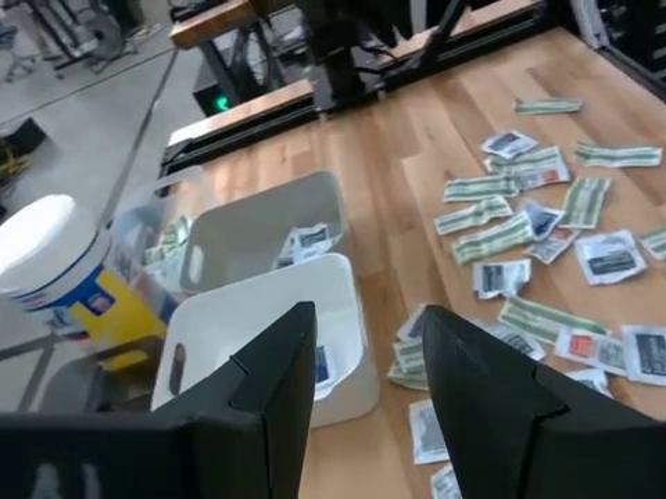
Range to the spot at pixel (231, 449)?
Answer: The spot at pixel (231, 449) sits about 4.2 cm away.
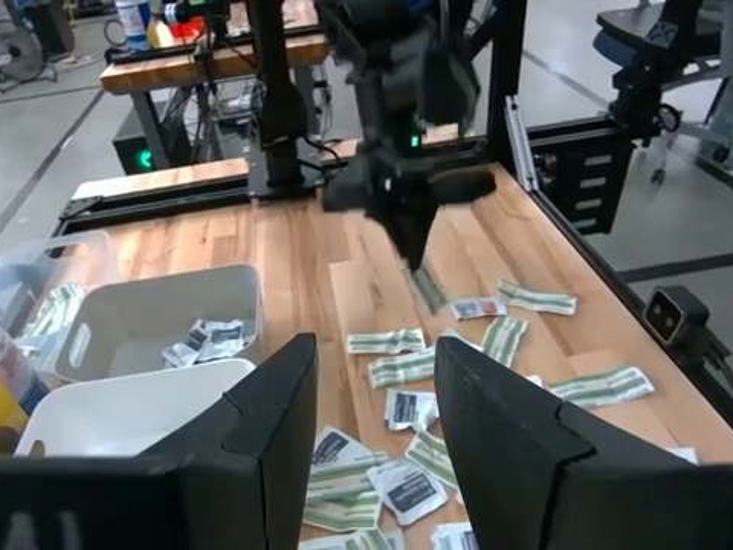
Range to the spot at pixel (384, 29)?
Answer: The spot at pixel (384, 29) sits about 44.1 cm away.
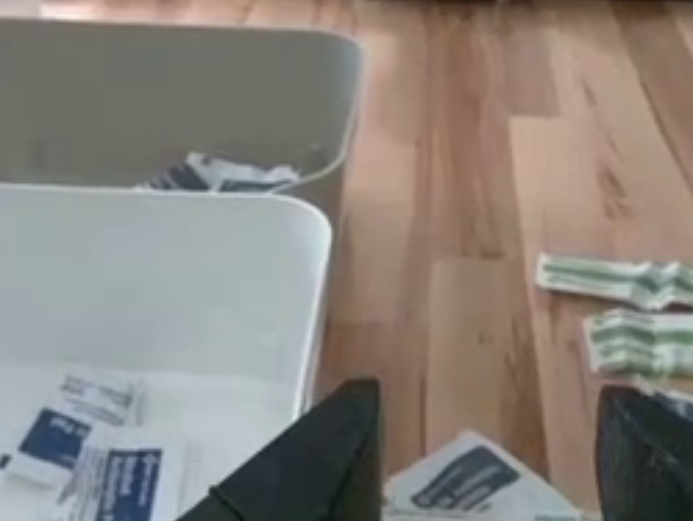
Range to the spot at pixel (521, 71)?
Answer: The spot at pixel (521, 71) sits about 57.6 cm away.
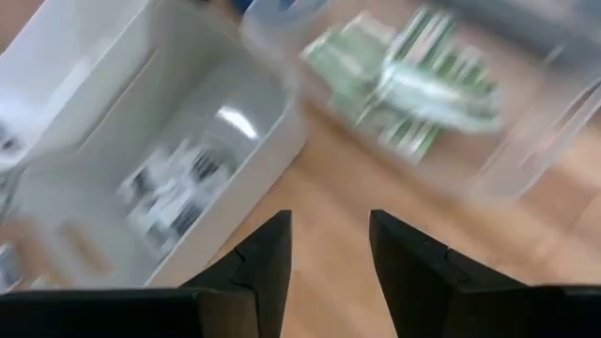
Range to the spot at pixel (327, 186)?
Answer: The spot at pixel (327, 186) sits about 25.0 cm away.
